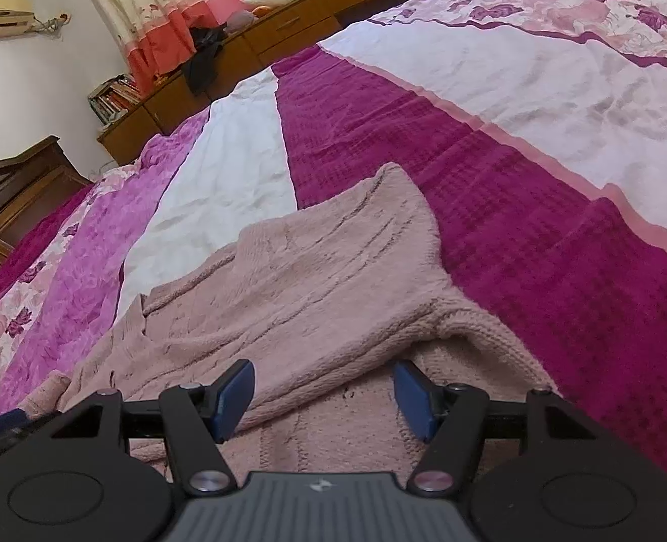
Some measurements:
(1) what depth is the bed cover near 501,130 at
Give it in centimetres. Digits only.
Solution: 27.1
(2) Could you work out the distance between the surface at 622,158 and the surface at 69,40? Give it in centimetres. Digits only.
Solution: 323.7
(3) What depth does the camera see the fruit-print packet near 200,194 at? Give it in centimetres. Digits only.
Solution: not found
